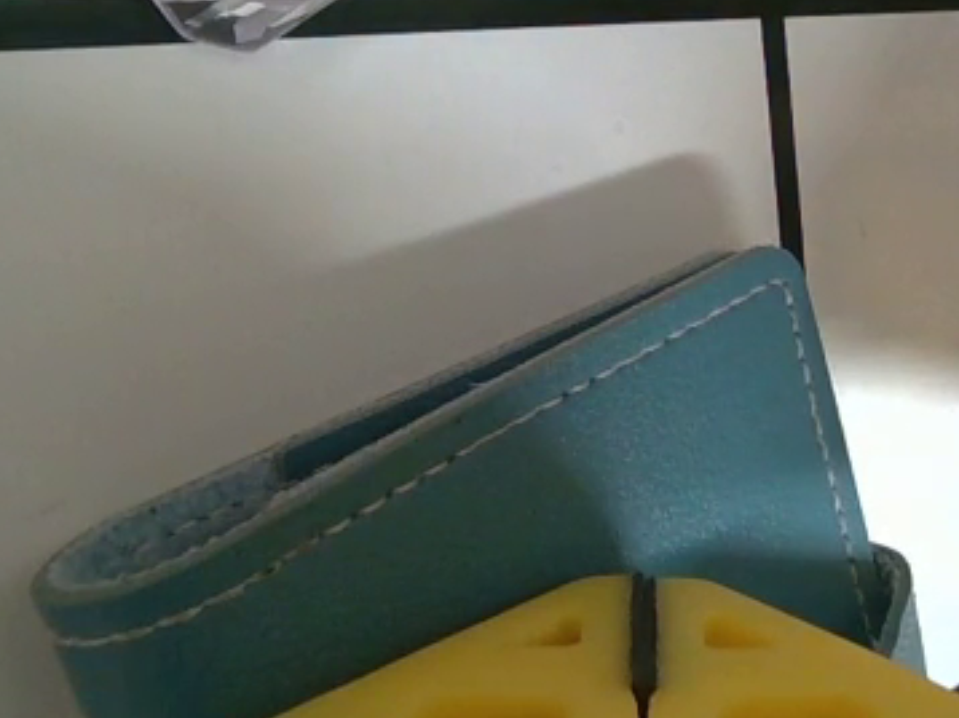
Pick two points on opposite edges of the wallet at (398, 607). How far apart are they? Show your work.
Actual size ≈ 7.3 cm
Endpoints: (90, 716), (846, 450)
Size in pixels = √((846 − 90)² + (716 − 450)²) = 801 px
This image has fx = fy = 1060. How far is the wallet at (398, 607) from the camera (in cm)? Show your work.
Distance from the camera = focal length × actual size ÷ size in pixels = 1060 × 7.3 ÷ 801 = 9.7 cm
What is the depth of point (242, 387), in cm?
8.9
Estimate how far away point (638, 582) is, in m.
0.089
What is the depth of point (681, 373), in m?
0.098
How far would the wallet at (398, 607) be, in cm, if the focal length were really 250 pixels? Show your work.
Distance from the camera = focal length × actual size ÷ size in pixels = 250 × 7.3 ÷ 801 = 2.3 cm
